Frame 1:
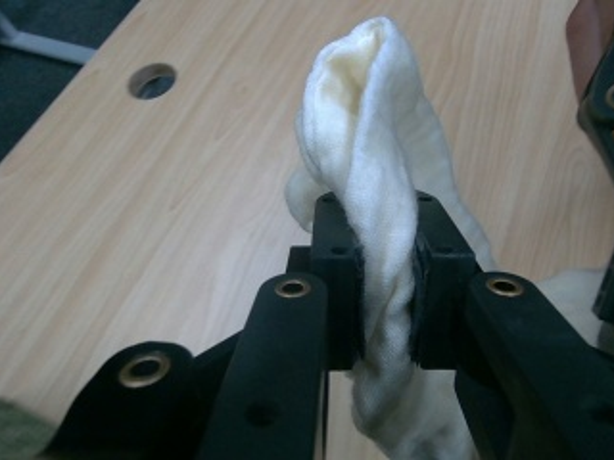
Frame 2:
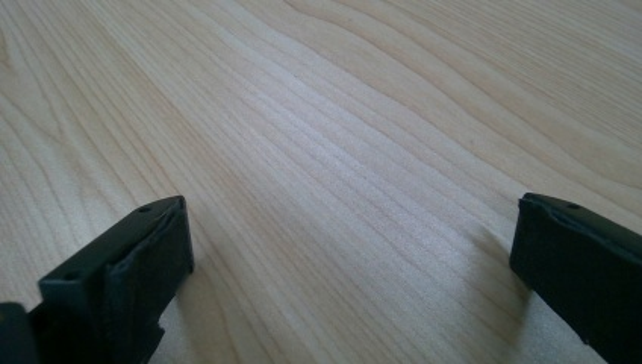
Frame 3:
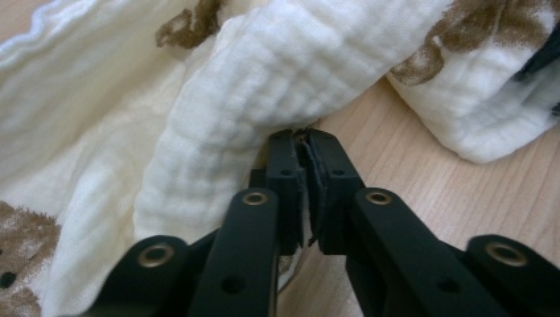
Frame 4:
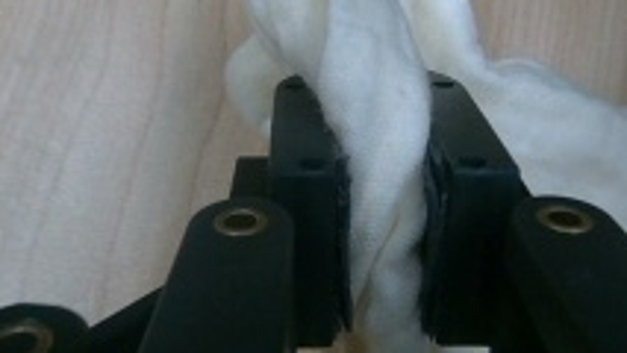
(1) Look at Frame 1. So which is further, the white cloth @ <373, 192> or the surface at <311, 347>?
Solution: the white cloth @ <373, 192>
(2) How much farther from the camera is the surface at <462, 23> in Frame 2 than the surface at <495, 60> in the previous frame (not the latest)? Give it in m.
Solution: 0.039 meters
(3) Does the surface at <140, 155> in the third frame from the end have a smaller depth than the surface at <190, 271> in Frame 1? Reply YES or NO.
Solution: YES
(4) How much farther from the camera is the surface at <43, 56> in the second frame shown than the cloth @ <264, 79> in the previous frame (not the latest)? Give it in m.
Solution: 0.048 meters
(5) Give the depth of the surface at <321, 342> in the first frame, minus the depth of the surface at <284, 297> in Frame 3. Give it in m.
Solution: -0.034 meters
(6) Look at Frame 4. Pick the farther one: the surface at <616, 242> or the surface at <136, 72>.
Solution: the surface at <136, 72>
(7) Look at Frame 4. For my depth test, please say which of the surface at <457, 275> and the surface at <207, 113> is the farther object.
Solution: the surface at <207, 113>
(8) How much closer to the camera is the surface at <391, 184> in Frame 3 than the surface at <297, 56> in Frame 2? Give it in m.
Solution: 0.023 meters
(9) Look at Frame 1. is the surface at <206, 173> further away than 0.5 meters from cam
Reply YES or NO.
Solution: NO
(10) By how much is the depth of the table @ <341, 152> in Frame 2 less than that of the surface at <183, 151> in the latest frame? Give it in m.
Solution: 0.023 meters
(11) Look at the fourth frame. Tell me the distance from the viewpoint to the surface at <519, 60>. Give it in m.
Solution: 0.145 meters
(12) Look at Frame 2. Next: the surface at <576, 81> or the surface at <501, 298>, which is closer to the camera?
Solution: the surface at <501, 298>
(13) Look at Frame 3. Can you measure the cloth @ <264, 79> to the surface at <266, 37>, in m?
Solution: 0.012 meters
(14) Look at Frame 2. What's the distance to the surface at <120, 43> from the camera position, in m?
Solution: 0.138 meters
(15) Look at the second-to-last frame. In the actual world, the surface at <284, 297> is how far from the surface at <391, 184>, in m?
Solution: 0.058 meters
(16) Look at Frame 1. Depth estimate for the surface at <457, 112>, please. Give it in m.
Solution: 0.350 meters
